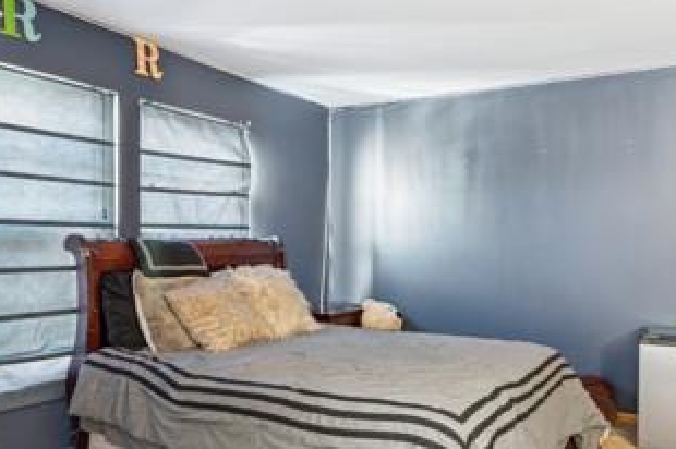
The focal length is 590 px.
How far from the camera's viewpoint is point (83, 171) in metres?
3.33

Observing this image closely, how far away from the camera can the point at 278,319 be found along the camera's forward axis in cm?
336

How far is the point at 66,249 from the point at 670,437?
3.54m

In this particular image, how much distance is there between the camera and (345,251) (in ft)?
16.8

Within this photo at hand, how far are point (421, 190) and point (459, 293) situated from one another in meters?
0.89

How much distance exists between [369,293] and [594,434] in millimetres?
2366

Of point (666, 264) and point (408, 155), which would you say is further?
point (408, 155)

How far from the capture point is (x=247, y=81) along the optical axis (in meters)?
4.40

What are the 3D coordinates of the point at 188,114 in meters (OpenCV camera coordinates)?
(-0.95, -0.70, 3.94)

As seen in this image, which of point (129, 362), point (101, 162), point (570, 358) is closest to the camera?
point (129, 362)

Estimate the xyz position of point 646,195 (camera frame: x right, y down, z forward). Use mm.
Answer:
(2096, -195, 3836)

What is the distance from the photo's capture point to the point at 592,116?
4055 millimetres

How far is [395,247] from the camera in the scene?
16.1ft

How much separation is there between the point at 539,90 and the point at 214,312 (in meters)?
2.83

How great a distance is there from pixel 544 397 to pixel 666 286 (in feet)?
6.00

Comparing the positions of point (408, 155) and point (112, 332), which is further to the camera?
point (408, 155)

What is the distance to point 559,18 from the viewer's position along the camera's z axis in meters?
3.03

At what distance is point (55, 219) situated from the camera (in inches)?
125

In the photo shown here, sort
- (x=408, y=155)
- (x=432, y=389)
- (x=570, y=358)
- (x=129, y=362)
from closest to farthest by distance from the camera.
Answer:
(x=432, y=389), (x=129, y=362), (x=570, y=358), (x=408, y=155)

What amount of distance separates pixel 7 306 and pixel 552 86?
3.68 m

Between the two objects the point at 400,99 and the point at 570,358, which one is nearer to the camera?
the point at 570,358

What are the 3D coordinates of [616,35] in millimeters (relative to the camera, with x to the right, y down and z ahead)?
(1568, -1051, 3246)

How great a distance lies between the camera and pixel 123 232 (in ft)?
11.4
